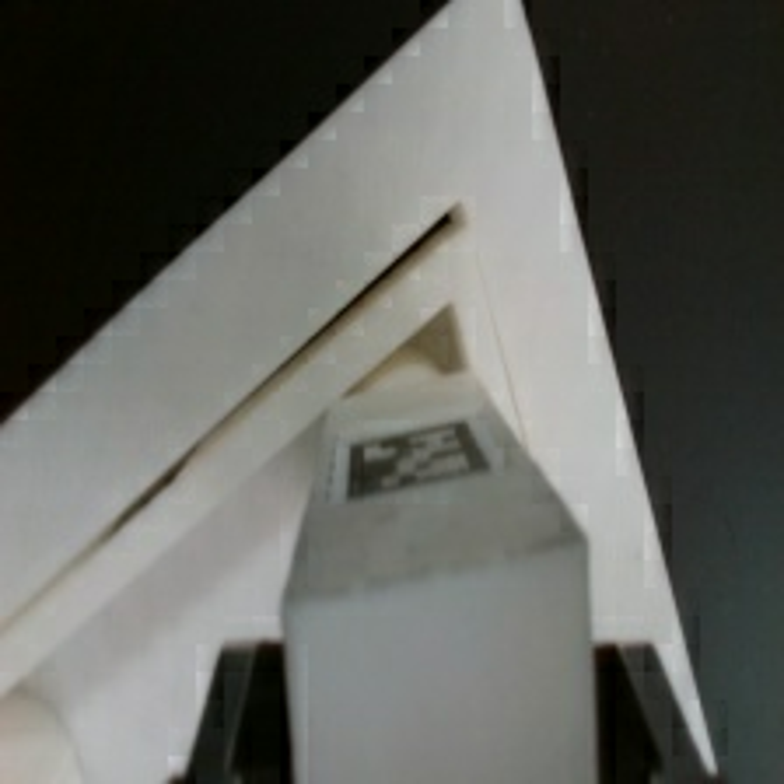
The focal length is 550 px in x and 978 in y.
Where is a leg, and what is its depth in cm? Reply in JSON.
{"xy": [428, 579], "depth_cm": 5.8}
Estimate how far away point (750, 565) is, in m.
0.153
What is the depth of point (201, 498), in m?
0.116
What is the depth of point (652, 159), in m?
0.141
